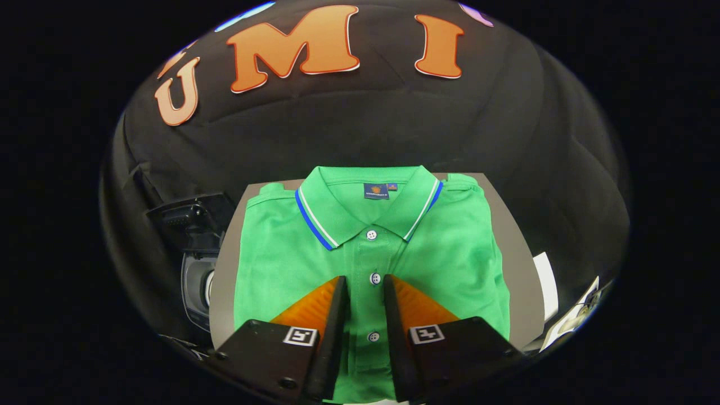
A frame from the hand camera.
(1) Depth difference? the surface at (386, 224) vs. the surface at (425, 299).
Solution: Something like 7.5 cm.
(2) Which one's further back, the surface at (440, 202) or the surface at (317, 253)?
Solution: The farther one is the surface at (440, 202).
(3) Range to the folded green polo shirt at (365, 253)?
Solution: It's 15.5 cm away.
